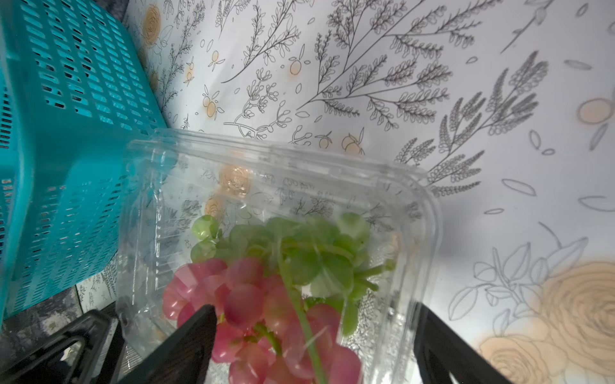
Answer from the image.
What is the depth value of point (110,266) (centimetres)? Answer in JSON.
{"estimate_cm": 33.4}
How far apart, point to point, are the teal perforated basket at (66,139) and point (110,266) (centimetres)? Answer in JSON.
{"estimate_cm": 28.8}
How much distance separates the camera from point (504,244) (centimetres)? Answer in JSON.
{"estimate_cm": 10.0}
